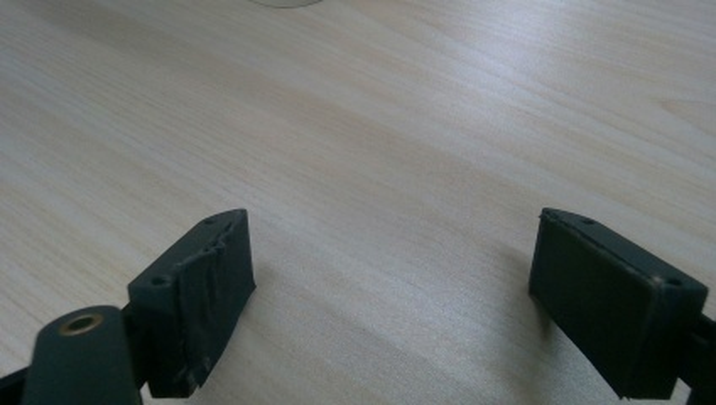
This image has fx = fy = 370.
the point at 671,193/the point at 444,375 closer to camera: the point at 444,375
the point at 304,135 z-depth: 133 mm
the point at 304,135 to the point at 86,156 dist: 77 mm
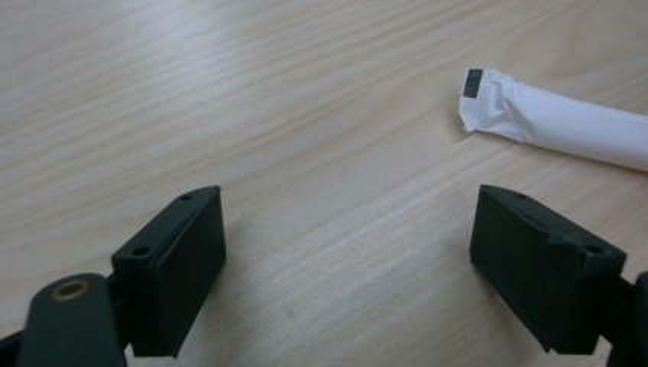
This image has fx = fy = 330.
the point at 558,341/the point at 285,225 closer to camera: the point at 558,341
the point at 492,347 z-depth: 92 mm
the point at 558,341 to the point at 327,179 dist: 77 mm
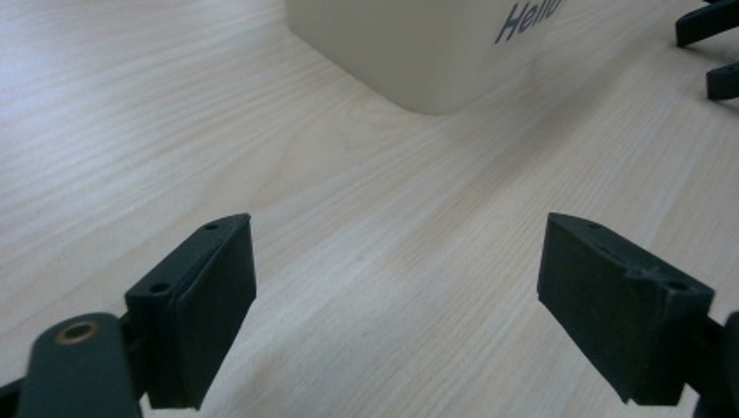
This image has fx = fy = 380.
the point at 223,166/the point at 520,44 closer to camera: the point at 223,166
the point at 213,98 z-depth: 199 mm
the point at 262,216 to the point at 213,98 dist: 83 mm
